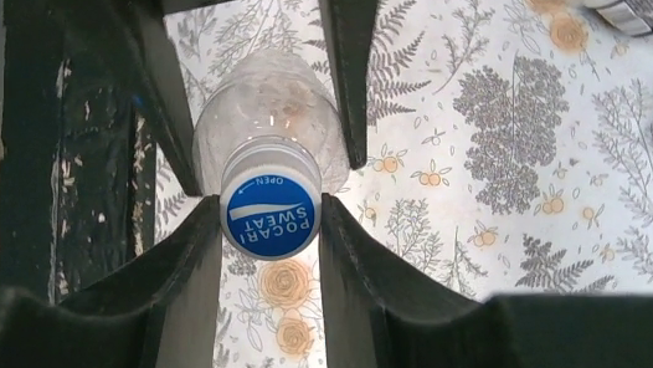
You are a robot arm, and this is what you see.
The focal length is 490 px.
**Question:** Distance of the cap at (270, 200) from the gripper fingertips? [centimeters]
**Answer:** Distance is 1.7 centimeters.

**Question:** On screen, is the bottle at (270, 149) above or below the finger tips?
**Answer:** In the picture, the bottle at (270, 149) is above the finger tips.

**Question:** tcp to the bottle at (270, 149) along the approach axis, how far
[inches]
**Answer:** Approx. 0.4 inches.

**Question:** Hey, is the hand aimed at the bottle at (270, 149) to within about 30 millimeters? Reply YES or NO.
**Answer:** YES

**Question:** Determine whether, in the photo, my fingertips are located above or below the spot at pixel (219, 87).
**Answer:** In the photo, the fingertips are below the spot at pixel (219, 87).

